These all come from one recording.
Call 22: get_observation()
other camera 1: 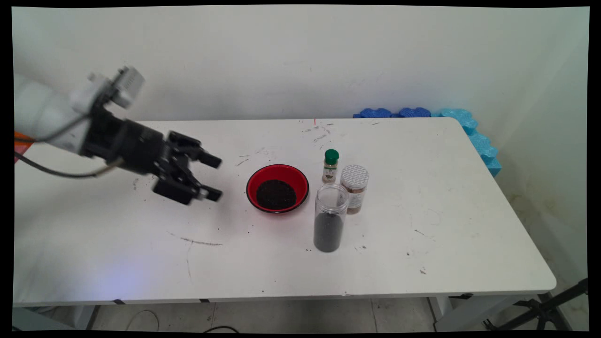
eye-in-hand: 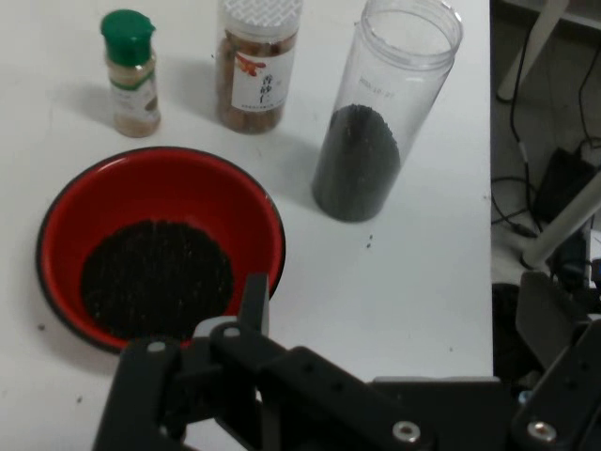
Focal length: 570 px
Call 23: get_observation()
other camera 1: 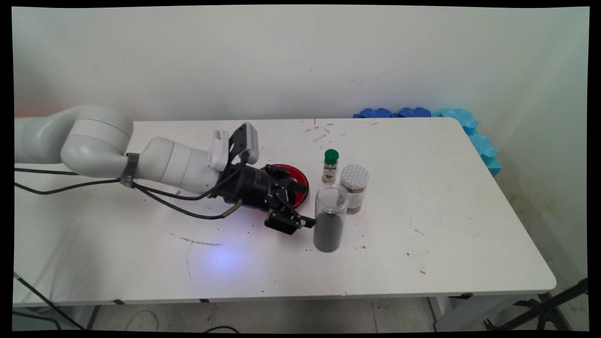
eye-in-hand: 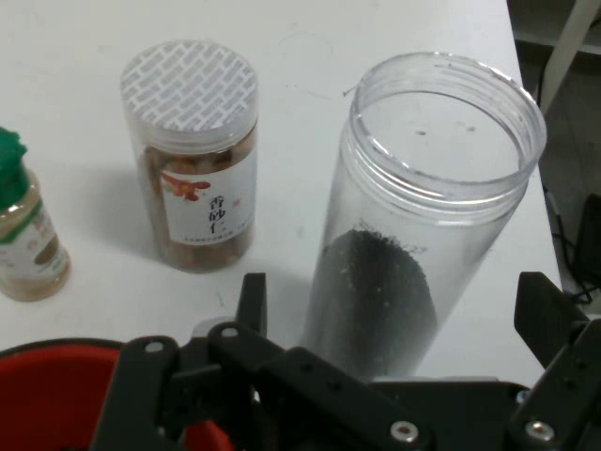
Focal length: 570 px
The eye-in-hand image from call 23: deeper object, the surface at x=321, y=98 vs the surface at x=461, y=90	The surface at x=321, y=98.
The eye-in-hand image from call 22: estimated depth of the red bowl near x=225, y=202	42 cm.
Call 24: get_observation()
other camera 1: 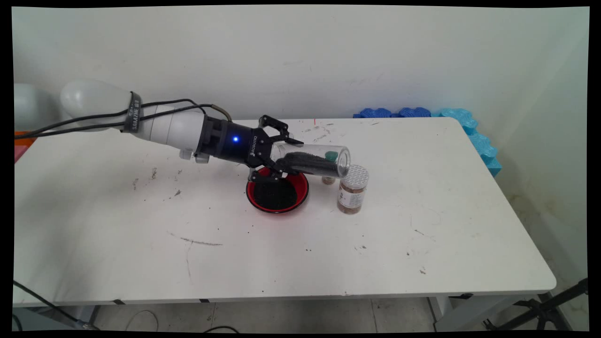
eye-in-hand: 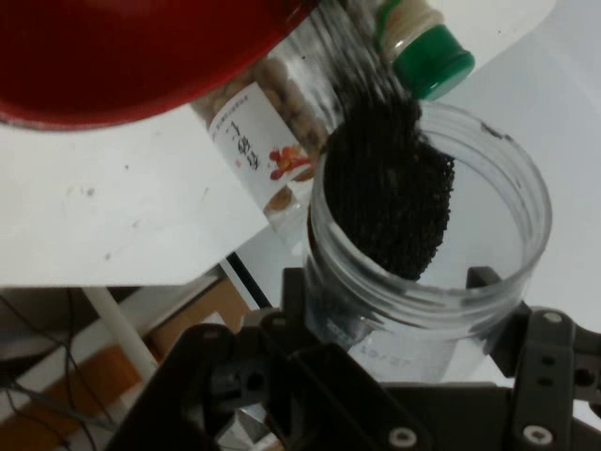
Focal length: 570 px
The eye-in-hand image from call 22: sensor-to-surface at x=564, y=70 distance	145 cm.
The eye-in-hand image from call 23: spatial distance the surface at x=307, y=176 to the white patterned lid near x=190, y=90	14 cm.
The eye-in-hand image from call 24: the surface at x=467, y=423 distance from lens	11 cm.
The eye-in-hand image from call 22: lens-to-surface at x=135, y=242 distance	41 cm.
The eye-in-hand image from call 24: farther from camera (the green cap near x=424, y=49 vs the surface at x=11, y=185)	The surface at x=11, y=185.
